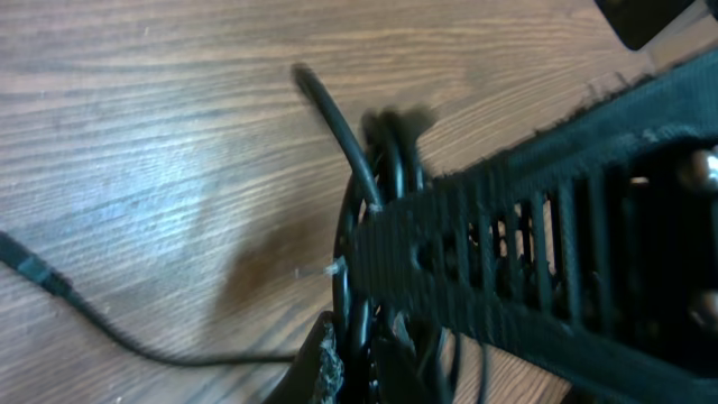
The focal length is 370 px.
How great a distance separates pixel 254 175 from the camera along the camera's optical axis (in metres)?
0.220

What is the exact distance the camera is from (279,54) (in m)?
0.246

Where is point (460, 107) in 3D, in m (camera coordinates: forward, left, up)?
(0.338, -0.093, 0.088)

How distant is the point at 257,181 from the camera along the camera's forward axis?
0.221 metres

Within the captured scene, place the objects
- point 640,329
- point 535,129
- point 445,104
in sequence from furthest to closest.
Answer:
point 535,129, point 445,104, point 640,329

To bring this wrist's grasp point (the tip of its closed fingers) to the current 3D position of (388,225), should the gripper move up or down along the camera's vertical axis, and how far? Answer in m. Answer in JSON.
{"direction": "up", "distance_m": 0.029}

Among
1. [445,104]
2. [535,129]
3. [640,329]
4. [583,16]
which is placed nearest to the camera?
[640,329]

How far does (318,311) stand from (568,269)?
0.593ft

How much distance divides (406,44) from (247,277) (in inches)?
9.22

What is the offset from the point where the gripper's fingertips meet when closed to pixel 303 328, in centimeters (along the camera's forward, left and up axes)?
(12.3, 3.3, -4.1)

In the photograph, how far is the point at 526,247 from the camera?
2.68 inches

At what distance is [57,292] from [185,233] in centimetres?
5.8

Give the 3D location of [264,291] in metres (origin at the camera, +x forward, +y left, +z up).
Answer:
(0.210, 0.055, -0.051)

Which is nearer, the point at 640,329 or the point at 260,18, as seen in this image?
the point at 640,329

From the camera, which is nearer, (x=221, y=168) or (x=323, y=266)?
(x=221, y=168)

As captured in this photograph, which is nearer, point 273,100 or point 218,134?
point 218,134

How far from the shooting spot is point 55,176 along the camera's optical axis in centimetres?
16.9

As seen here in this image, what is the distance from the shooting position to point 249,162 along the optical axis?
0.723ft

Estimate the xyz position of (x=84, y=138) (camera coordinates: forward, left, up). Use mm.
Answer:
(178, 136, 32)

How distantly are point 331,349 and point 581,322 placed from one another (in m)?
0.047

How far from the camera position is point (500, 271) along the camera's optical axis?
70mm

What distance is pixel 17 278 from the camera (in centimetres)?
15.5

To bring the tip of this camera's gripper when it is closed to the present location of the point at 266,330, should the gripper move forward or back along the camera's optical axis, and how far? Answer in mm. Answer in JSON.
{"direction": "forward", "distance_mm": 111}

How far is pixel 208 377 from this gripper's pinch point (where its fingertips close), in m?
0.132

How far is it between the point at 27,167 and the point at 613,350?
0.732 ft

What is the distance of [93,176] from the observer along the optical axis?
177mm
